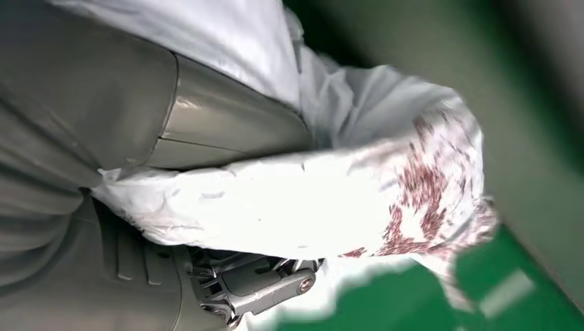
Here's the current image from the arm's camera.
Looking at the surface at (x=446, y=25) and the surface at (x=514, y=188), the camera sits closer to the surface at (x=446, y=25).
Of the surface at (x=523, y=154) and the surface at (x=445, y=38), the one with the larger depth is the surface at (x=523, y=154).
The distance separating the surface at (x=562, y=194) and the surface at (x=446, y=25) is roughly 0.172 m.
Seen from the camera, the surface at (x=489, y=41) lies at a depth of 0.173 m.
